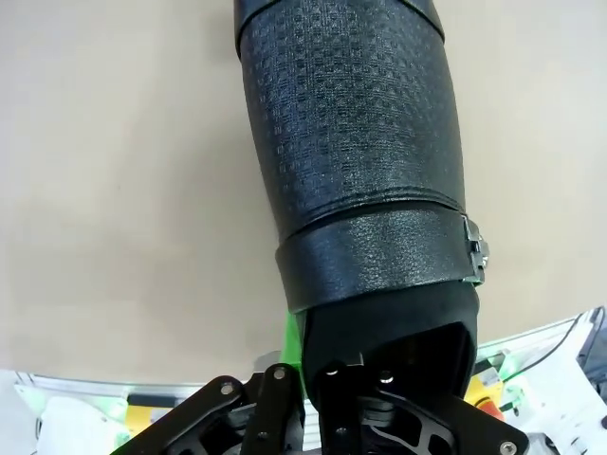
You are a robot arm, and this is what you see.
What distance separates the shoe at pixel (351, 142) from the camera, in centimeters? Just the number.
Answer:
9.7
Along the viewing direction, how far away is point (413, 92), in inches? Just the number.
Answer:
4.2
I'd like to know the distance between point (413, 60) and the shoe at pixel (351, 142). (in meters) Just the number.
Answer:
0.044
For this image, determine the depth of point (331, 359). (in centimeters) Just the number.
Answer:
10.0
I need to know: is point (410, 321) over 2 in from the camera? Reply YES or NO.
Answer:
YES
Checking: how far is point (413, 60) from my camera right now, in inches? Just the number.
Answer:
4.2
